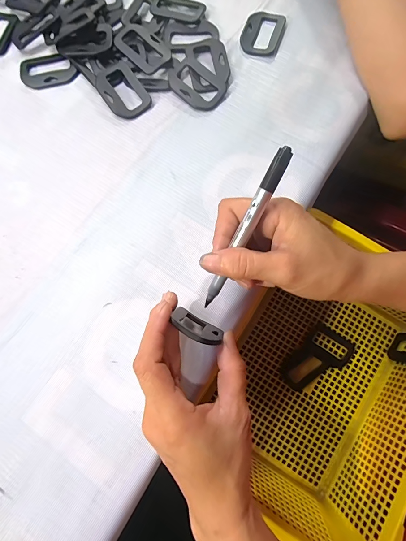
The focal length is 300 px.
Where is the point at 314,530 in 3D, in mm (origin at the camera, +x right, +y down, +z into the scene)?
(114, 266, 312)

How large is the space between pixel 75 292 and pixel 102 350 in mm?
58

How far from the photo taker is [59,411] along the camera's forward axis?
0.24 metres

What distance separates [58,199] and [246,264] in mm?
208

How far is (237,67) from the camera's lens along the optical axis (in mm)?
333

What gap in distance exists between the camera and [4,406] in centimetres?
24.3

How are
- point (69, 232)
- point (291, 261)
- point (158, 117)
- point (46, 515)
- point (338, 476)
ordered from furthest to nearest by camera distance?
1. point (338, 476)
2. point (158, 117)
3. point (69, 232)
4. point (46, 515)
5. point (291, 261)

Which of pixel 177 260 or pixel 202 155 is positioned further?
pixel 202 155

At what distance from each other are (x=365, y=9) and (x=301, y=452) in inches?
19.54

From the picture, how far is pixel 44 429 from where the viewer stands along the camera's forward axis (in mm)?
239

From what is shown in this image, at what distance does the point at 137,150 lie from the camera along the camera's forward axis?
1.014 ft

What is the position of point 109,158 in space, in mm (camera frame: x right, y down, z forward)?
(-95, -113, 309)

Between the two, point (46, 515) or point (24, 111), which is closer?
point (46, 515)

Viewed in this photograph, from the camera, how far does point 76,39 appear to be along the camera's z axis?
0.33m

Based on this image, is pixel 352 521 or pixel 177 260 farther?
pixel 352 521

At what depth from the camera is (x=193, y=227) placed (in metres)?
0.29

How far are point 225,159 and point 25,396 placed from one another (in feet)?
0.90

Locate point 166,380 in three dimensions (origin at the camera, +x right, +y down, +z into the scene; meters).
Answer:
(-0.022, 0.066, 0.183)

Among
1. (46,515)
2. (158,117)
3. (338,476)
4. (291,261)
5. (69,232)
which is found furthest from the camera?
(338,476)

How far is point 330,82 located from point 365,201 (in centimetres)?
30.6

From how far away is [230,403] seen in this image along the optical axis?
0.20 meters

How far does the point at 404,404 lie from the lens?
34.8 centimetres

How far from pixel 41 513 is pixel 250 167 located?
335 millimetres
